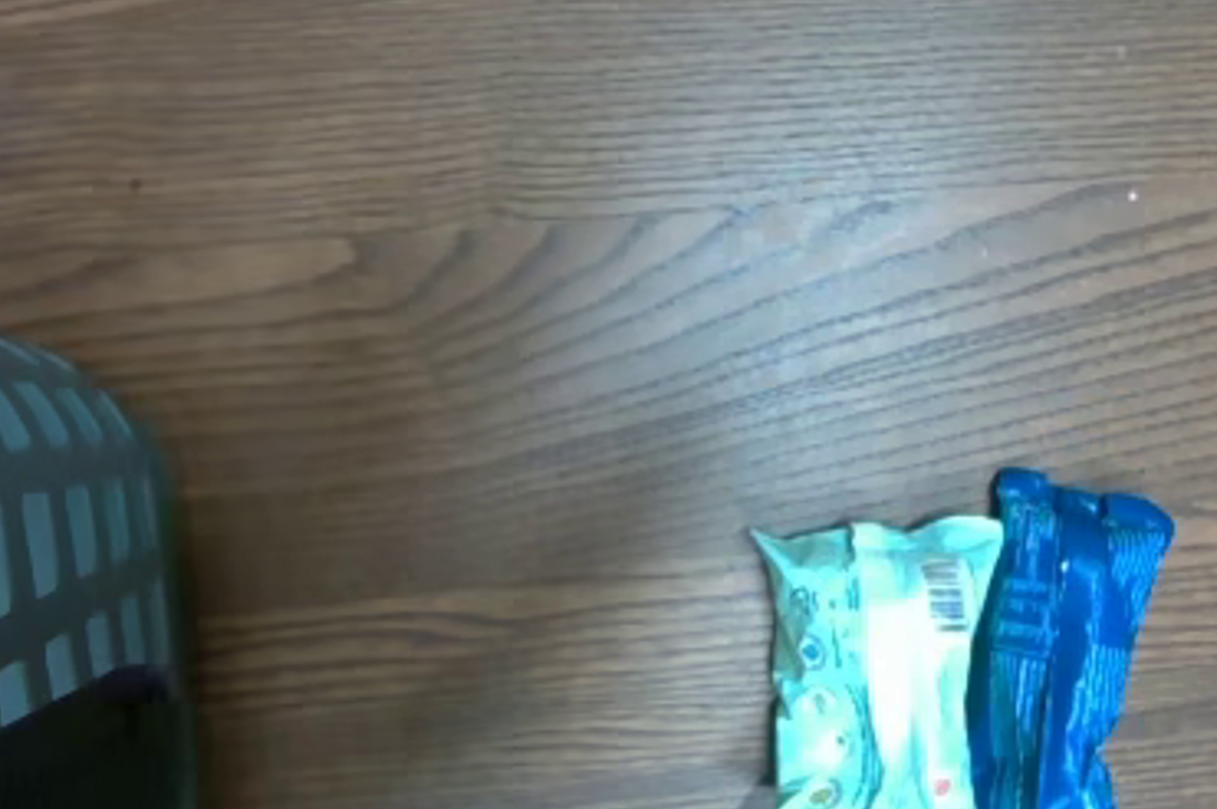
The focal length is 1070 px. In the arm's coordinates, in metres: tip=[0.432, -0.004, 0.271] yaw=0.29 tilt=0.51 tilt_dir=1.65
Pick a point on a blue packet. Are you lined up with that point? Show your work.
Blue packet: at (1087, 544)
Where the gripper would land: (632, 477)
Gap right in the image: about 0.153 m
Gap up in the image: about -0.020 m
Image right, in the arm's axes = (cos(yaw), sin(yaw)) = (cos(0.29), sin(0.29)) = (0.958, 0.286)
Image up, in the arm's axes = (-sin(yaw), cos(yaw)) = (-0.286, 0.958)
Move = gap right * image right + gap up * image up = 0.153 * (0.958, 0.286) + (-0.020) * (-0.286, 0.958) = (0.152, 0.025) m
New position = tip + move = (0.432, -0.004) + (0.152, 0.025) = (0.584, 0.021) m
Distance to move = sqrt(0.152^2 + 0.025^2) = 0.154 m
Lined up (within 0.02 m)? 0.154 >= 0.02, so no
